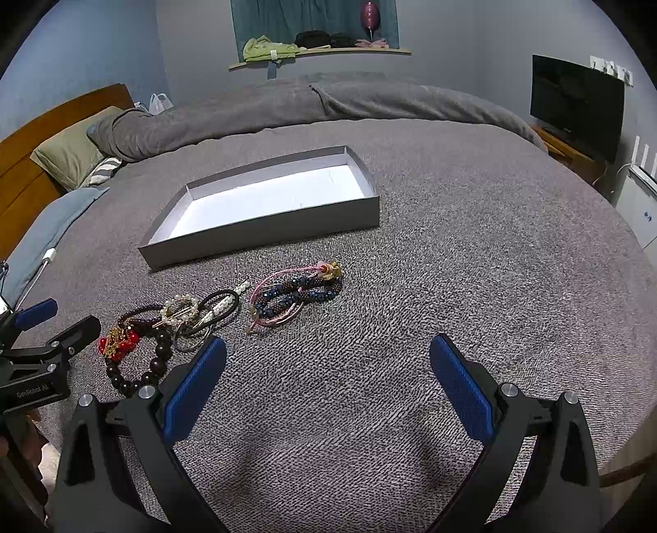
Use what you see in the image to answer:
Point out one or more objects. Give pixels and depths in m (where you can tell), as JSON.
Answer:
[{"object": "bracelets", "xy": [295, 295]}, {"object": "box", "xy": [263, 233], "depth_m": 0.256}]

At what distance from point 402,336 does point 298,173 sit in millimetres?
323

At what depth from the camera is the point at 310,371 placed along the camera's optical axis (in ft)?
0.519

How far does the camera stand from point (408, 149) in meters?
0.446

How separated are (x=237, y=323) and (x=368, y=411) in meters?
0.122

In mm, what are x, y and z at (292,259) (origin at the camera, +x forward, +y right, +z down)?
(243, -31, -9)

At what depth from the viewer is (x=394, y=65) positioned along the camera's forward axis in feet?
5.392

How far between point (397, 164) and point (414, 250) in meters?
0.229

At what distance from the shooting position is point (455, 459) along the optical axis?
10.8cm

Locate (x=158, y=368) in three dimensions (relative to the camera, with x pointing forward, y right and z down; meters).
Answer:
(0.157, -0.132, 0.079)

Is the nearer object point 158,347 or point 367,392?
point 367,392

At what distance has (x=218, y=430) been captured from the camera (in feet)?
0.440

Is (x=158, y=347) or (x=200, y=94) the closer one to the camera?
(x=158, y=347)

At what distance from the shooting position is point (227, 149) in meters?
0.614

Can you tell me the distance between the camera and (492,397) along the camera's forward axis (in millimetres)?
61

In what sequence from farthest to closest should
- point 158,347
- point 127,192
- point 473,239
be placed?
point 127,192 → point 473,239 → point 158,347

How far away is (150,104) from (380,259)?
234.0cm

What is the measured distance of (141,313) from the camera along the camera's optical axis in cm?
21.8
